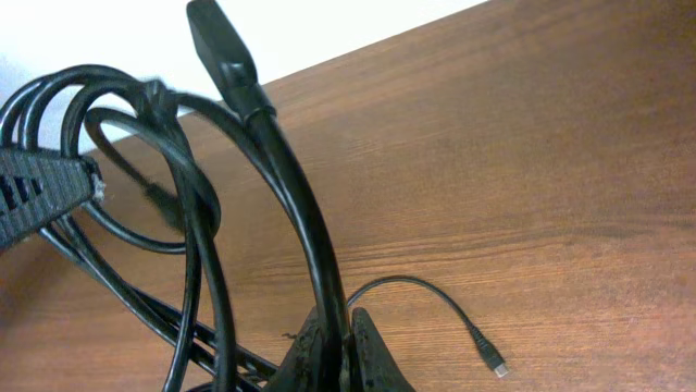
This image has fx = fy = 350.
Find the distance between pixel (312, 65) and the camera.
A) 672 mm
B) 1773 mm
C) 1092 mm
A

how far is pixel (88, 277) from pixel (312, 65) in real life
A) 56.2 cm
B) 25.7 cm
A

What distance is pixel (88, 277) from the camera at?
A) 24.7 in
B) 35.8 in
A

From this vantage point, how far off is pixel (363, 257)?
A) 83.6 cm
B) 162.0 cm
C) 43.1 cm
C

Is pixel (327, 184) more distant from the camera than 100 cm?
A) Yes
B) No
B

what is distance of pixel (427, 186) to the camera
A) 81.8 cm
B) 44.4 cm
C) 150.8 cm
B

